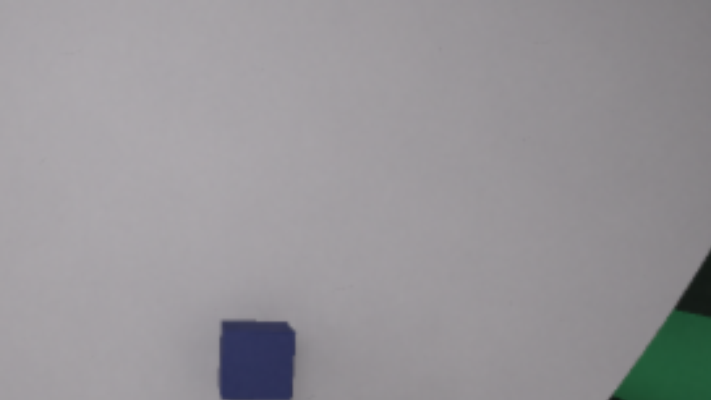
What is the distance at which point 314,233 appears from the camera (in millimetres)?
277

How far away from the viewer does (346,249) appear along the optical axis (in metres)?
0.280

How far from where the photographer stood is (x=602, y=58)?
1.032 feet

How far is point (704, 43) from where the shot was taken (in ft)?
1.093

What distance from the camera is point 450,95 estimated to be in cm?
29.3

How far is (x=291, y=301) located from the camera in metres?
0.274

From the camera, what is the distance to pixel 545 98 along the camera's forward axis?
305 millimetres

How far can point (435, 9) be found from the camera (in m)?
0.293

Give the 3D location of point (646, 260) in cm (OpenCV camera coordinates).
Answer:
(14.9, 2.6, 31.8)

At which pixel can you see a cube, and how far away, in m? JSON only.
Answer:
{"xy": [257, 362], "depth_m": 0.242}

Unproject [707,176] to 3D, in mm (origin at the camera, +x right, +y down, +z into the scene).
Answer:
(191, -16, 330)
